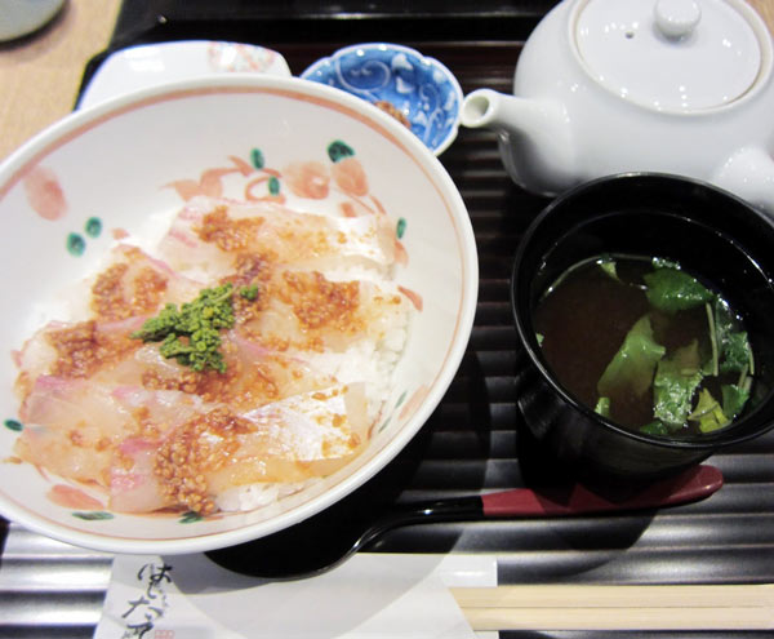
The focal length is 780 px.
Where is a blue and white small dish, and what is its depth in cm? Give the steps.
Position in the image: (397, 87)
Endpoints: (321, 58), (458, 115)
Size in pixels = sqrt((458 - 321)**2 + (115 - 58)**2) = 148 px
Actual size ~ 7.3 cm
Distance = focal length * actual size / size in pixels = 780 * 7.3 / 148 = 38.5 cm
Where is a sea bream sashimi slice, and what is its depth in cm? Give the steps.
Position in the image: (241, 452)
Endpoints: (112, 488), (365, 416)
Size in pixels = sqrt((365 - 112)**2 + (488 - 416)**2) = 263 px
Actual size ~ 8.6 cm
Distance = focal length * actual size / size in pixels = 780 * 8.6 / 263 = 25.5 cm
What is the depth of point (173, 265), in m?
0.319
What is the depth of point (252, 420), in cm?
26.1
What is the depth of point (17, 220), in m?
0.296
